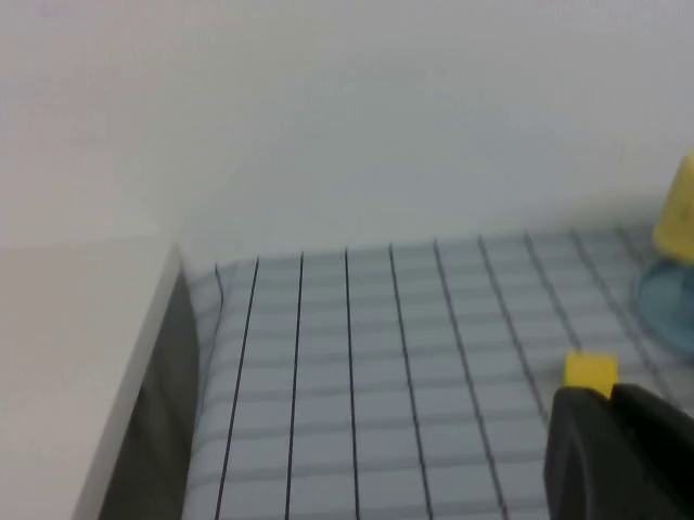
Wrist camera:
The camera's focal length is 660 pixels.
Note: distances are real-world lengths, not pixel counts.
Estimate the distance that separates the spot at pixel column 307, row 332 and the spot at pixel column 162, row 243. 8.6 in.
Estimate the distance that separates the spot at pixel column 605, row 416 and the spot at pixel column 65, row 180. 27.3 in.
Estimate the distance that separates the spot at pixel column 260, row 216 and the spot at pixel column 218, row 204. 1.9 in.
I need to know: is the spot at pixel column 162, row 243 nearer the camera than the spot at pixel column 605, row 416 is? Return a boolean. False
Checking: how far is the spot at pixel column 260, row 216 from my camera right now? 28.7 in.
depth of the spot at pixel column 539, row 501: 18.0 in.
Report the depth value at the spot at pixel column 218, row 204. 28.3 in.
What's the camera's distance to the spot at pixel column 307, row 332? 25.2 in.
